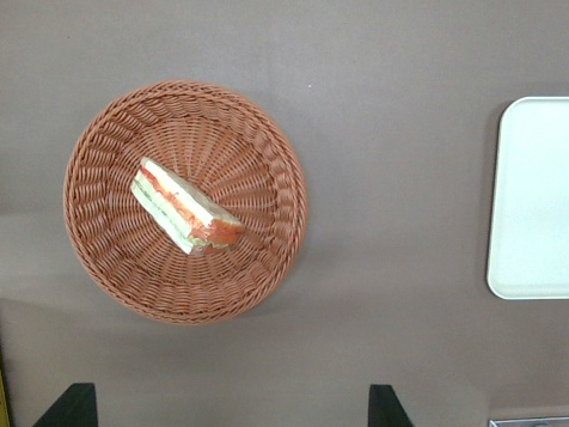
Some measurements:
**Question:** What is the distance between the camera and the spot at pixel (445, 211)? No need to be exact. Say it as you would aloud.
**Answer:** sixty-two centimetres

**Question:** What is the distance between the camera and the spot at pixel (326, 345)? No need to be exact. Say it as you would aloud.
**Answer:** sixty-four centimetres

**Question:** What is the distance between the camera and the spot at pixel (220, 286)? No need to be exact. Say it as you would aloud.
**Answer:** sixty centimetres

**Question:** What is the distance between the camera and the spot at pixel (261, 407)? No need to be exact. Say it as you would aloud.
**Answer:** sixty-five centimetres

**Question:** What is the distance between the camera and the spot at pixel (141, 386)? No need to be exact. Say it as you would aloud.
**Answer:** sixty-four centimetres

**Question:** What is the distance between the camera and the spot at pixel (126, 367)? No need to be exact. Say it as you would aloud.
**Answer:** sixty-four centimetres

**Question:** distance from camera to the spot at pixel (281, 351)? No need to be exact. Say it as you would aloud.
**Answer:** sixty-four centimetres

